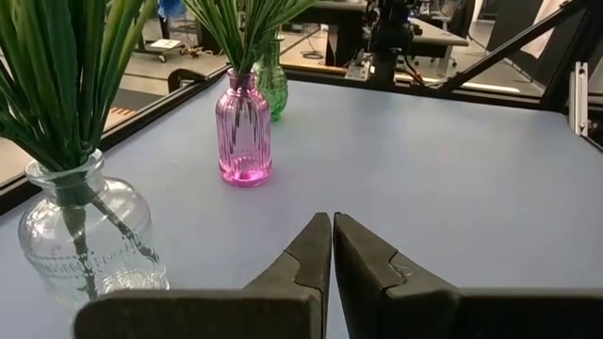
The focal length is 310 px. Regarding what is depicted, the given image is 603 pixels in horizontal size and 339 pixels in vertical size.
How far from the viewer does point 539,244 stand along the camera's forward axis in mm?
310

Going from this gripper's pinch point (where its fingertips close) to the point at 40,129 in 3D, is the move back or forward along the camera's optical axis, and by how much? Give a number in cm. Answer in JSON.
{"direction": "forward", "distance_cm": 3.0}

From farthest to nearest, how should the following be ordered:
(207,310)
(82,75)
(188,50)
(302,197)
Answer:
(188,50) → (302,197) → (82,75) → (207,310)

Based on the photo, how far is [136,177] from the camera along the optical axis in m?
0.360

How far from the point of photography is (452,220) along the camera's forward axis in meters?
0.332

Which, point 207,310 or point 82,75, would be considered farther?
point 82,75

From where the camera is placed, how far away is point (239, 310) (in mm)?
35

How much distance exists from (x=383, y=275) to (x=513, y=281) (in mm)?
279

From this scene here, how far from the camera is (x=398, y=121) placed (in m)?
0.542

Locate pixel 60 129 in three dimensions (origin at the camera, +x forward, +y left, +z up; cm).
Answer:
(14.1, 11.3, 2.0)

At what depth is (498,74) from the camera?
2.411 ft

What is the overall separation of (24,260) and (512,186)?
1.736 feet

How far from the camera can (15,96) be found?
13.0 cm

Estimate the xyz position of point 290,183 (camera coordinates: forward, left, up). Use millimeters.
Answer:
(371, 16, -13)

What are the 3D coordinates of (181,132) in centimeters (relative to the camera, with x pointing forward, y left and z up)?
(46.1, 18.6, 6.1)

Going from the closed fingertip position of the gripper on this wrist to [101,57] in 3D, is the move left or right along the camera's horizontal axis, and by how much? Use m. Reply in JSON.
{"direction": "left", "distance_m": 0.100}

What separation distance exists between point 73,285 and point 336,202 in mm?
244

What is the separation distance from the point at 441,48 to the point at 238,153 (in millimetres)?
1120

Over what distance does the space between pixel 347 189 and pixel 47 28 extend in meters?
0.302

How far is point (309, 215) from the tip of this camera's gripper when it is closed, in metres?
0.217

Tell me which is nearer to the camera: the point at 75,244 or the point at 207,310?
the point at 207,310

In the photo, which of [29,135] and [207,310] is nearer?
[207,310]

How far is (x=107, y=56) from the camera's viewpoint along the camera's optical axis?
0.442ft

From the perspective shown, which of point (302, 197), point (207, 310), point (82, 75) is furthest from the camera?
point (302, 197)

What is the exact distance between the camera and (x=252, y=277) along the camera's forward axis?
0.257 metres

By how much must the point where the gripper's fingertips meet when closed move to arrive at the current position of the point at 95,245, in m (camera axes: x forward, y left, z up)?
(0.057, 0.125, -0.021)

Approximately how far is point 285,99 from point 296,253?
468mm
